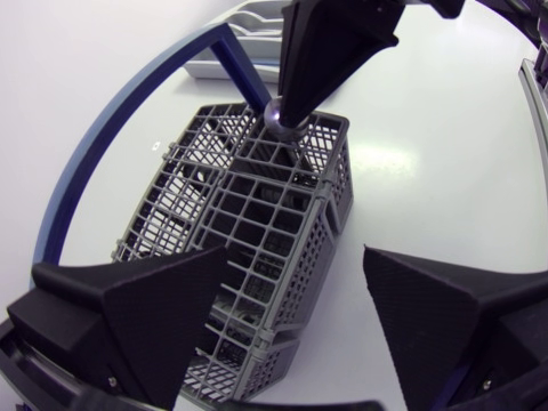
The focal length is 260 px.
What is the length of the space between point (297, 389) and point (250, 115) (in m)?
0.26

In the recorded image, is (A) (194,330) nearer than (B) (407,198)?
Yes

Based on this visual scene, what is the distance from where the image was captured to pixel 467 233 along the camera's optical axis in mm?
212

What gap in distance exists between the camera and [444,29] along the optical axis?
1.151 feet

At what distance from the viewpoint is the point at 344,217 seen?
24.9cm

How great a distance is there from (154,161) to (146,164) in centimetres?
1.9

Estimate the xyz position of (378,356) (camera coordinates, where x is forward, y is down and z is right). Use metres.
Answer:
(0.198, 0.144, 0.092)

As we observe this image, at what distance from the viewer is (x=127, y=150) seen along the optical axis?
18.58 inches

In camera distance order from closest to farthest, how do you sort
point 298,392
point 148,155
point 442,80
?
point 298,392, point 442,80, point 148,155

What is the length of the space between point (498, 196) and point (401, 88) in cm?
20.8

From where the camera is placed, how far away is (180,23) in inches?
25.39

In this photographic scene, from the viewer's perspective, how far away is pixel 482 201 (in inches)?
8.59

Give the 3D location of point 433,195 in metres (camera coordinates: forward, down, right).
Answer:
(0.243, -0.008, 0.172)

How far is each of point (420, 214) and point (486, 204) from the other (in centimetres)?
8.4

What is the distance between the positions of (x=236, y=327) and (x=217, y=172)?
10.8 cm

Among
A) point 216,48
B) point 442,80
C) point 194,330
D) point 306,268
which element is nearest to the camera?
point 194,330

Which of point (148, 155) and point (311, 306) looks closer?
point (311, 306)

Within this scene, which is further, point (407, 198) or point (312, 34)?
point (407, 198)

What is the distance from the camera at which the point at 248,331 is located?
0.456 feet

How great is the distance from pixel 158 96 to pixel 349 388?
0.64m

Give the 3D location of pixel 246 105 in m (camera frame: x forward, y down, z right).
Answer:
(0.207, -0.084, -0.025)

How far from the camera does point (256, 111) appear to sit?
7.81 inches

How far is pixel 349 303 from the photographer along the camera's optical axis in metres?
0.23
